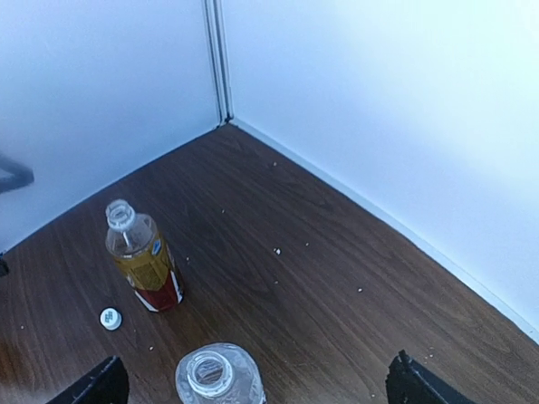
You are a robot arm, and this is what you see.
<question>Please state the horizontal and vertical adjustment that aligns the gripper's axis with the bottle at (219, 389). [centimeters] A rough figure will do. Answer in JSON. Use signs: + is right and up.</question>
<answer>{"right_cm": -2, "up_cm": -9}</answer>
<question>How far forward along the approach axis does the bottle at (219, 389) sit relative to the gripper's fingertips? [centimeters] A rough figure will do. Answer in JSON.</question>
<answer>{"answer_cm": 6}</answer>
<question>How close are the fingertips to the white cap at (110, 319), distance-wise? [centimeters] A rough figure will do. Answer in JSON.</question>
<answer>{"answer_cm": 38}</answer>
